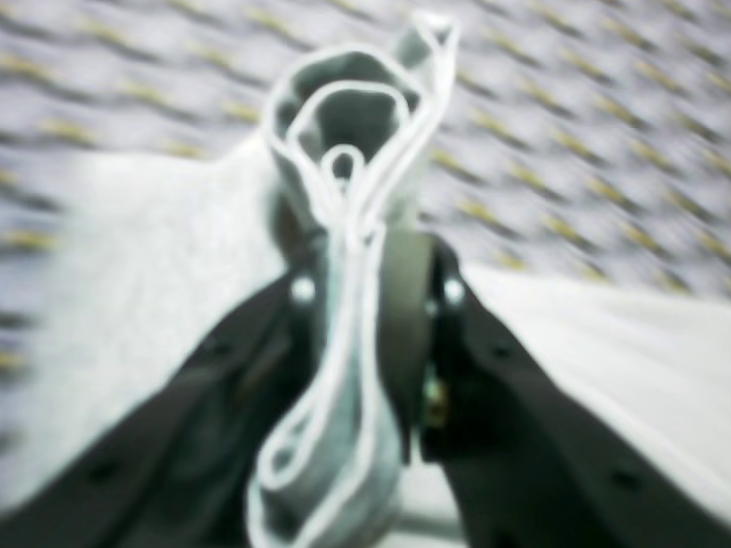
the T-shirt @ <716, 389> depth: 23 cm
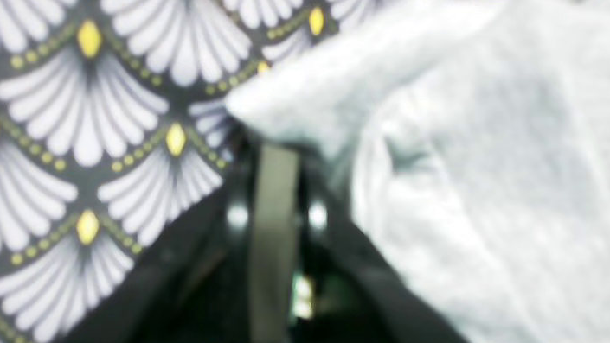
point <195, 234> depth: 9 cm
